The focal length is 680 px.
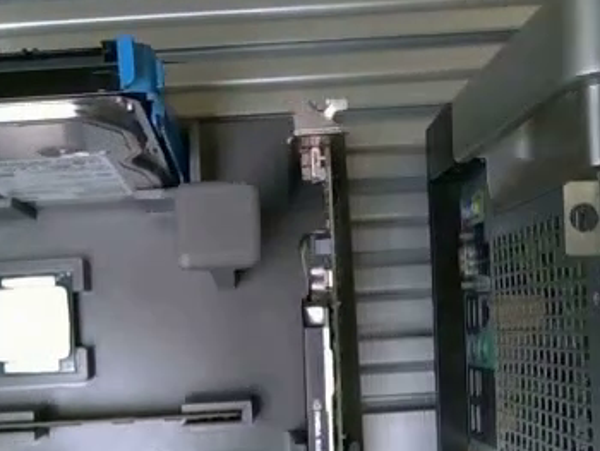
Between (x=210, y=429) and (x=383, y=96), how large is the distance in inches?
8.13

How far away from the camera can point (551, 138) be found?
25.6cm

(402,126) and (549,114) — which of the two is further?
(402,126)

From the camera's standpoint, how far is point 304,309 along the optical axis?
11.48 inches

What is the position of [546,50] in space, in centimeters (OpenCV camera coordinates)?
(8.0, -5.7, 23.8)

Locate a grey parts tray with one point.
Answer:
(132,314)

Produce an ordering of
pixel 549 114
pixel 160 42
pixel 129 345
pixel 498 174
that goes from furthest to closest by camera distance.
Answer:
pixel 160 42 > pixel 129 345 > pixel 498 174 > pixel 549 114

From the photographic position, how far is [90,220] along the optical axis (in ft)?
1.183

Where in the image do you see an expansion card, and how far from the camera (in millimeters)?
[319,348], 285 millimeters

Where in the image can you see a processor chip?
[36,321]

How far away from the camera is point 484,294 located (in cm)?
33.3

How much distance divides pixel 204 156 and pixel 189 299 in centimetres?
7.8

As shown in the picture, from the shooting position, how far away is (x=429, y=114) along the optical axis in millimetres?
393

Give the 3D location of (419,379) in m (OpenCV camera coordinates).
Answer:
(0.065, 0.084, 0.369)

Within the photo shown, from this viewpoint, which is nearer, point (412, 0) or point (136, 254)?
point (136, 254)

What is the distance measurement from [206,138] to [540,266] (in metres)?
0.188

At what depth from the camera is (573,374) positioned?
0.242 metres

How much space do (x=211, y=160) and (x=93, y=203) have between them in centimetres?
6.9

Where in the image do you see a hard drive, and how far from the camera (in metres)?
(12, 124), 0.226 metres

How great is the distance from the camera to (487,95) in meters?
0.290

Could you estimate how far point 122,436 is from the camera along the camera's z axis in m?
0.345
